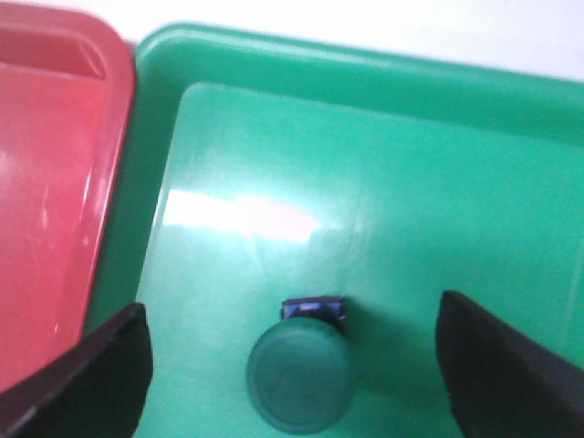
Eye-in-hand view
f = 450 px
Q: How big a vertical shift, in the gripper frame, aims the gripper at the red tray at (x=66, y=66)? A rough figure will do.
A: Up: 6cm
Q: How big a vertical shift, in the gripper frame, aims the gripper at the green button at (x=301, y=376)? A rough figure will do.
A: Down: 3cm
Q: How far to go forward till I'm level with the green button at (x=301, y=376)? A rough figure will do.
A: 2cm
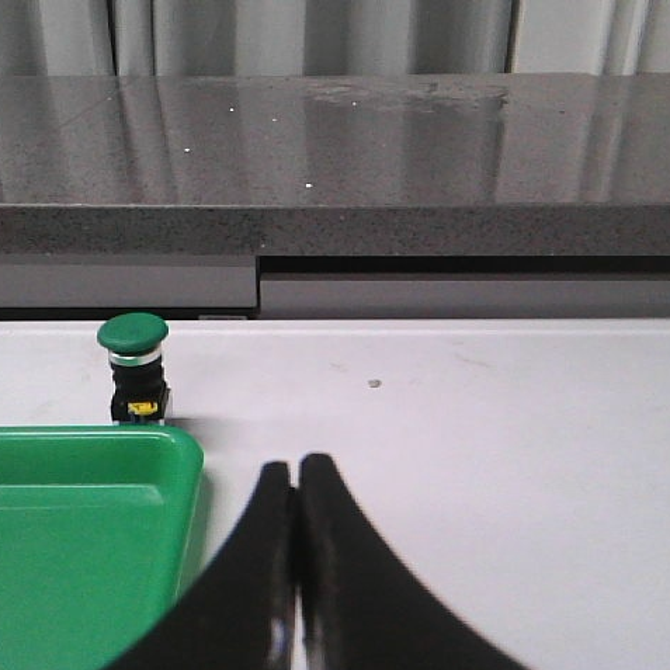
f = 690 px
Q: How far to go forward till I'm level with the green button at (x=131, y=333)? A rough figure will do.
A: 26cm
